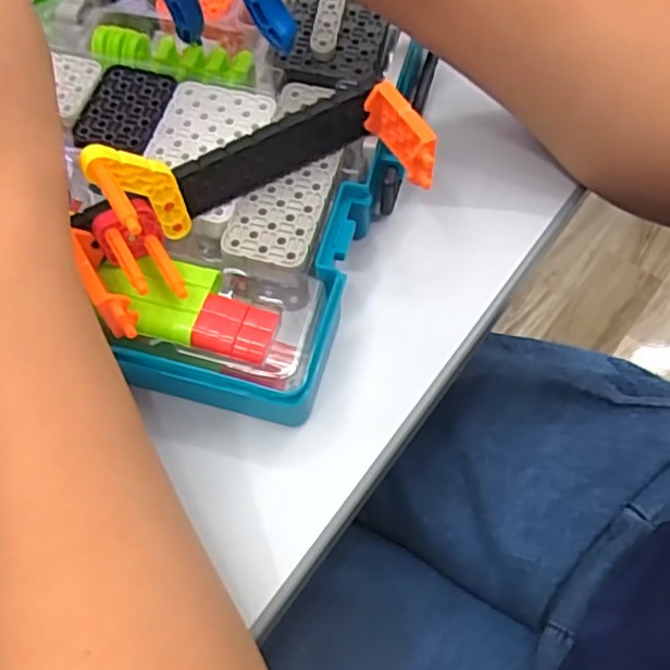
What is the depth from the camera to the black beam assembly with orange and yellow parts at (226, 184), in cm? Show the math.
Edge pixels: (79, 271), (408, 102)
Physical size parallel to the image plane ≈ 14.8 cm
Size in the image = √((408 − 79)² + (271 − 102)²) = 370 px
Focal length ≈ 660 px
Depth = focal length × physical size / size in the image = 660 × 14.8 / 370 = 26.4 cm
